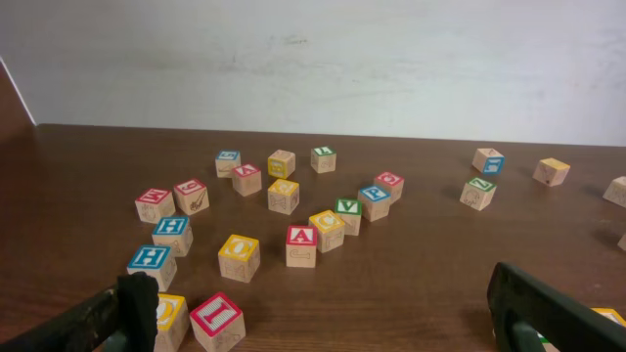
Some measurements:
**Question:** How deep is the green-bordered cube seen at column 479, row 190 relative to the fingertips, in the gripper's pointing direction? Use cm.
**Answer:** Estimated 29.3 cm.

**Question:** How deep is the small cube seen at column 155, row 201 relative to the fingertips, in the gripper's pointing direction? Use cm.
**Answer:** Estimated 24.2 cm.

**Question:** hmm, the green-bordered cube seen at column 479, row 190... left of my hand or right?
**Answer:** Right, no doubt.

